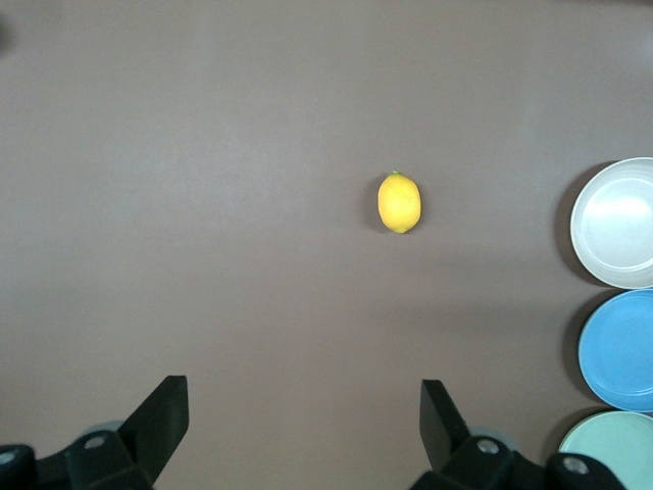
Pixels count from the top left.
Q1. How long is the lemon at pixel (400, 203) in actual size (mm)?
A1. 89 mm.

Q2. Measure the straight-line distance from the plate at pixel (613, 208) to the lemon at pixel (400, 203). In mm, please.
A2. 338 mm.

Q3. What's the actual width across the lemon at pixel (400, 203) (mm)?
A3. 59 mm.

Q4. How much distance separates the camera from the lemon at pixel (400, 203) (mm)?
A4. 573 mm.

